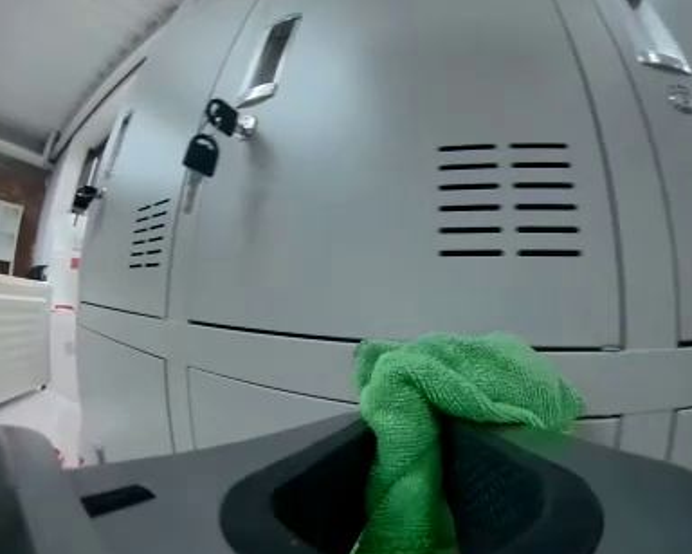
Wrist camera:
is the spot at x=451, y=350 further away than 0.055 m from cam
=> Yes
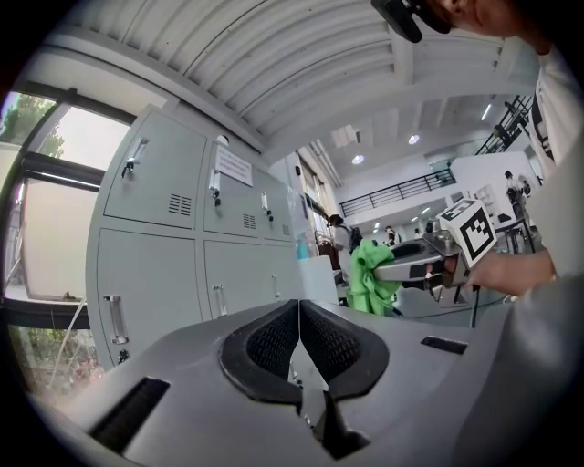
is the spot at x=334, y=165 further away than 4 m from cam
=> Yes
